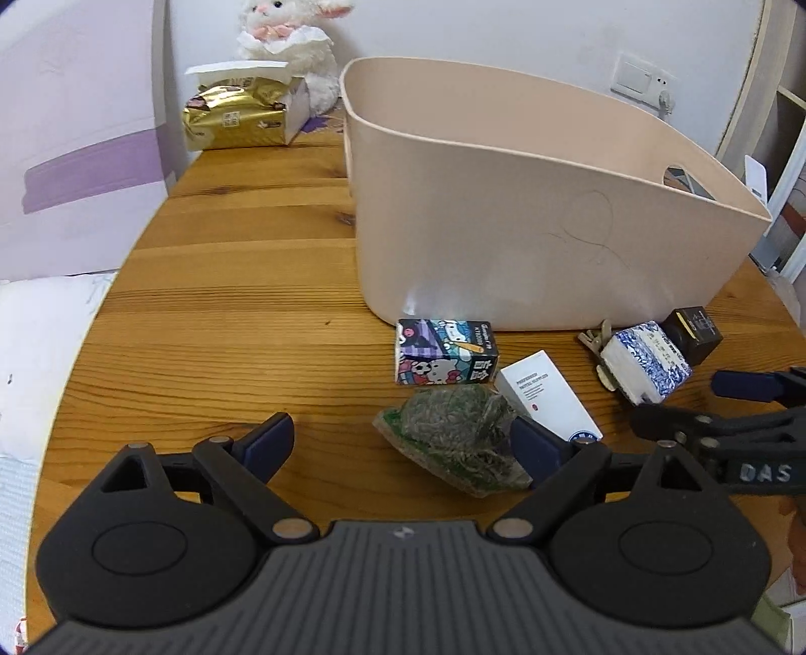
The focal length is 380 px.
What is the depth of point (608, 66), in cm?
49.1
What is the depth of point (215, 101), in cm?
33.5
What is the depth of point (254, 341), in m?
0.200
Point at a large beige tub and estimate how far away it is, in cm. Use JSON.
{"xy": [529, 212], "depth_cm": 13.8}
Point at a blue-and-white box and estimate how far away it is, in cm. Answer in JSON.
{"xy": [644, 361], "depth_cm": 17.3}
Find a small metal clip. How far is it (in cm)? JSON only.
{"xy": [599, 345], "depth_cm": 20.6}
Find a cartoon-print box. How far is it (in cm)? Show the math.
Position in the image: (446, 351)
Edges: (395, 351), (497, 351)
Apparent size = 497 - 395 = 102 px
True size ≈ 5.1 cm
Distance from the camera = focal length × true size / apparent size = 380 × 5.1 / 102 = 19.0 cm
